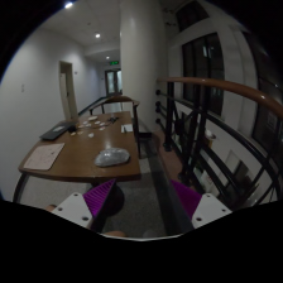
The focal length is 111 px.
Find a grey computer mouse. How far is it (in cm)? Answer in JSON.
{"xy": [113, 156], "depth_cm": 37.6}
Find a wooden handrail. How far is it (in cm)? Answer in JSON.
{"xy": [212, 82], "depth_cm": 38.1}
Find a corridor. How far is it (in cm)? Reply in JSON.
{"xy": [95, 70], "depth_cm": 488.4}
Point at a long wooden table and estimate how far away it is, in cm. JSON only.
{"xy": [78, 152], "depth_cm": 42.7}
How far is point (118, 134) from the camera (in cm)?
56.0
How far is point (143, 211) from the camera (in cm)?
89.0
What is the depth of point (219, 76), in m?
2.875
